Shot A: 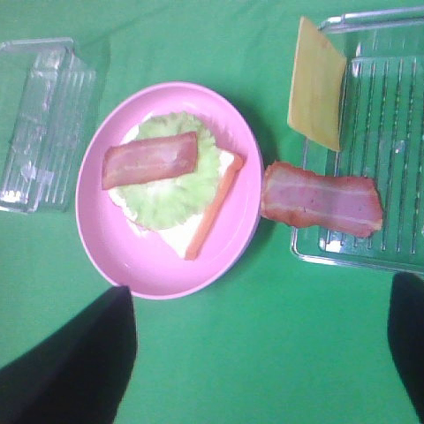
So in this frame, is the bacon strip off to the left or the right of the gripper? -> right
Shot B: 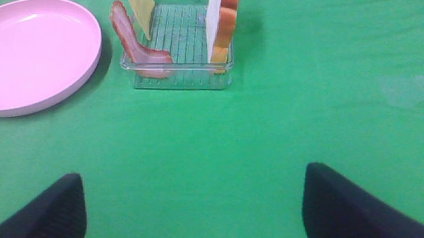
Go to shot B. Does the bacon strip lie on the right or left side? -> left
